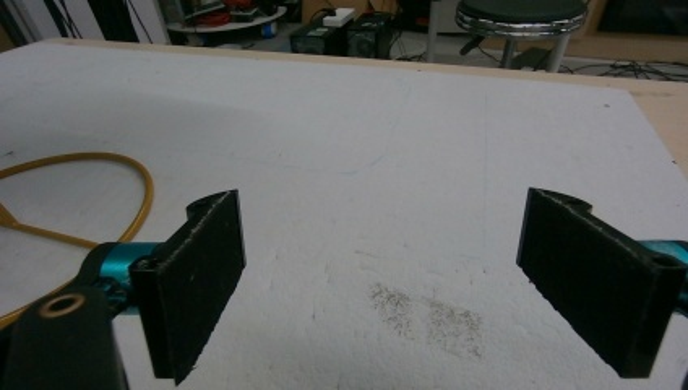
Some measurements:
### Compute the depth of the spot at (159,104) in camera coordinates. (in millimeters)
345

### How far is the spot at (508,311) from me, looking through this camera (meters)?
0.158

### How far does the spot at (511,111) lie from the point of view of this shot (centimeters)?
30.2

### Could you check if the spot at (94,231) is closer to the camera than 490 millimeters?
Yes.

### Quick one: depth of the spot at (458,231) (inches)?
7.8

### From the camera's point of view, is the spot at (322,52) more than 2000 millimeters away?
No.

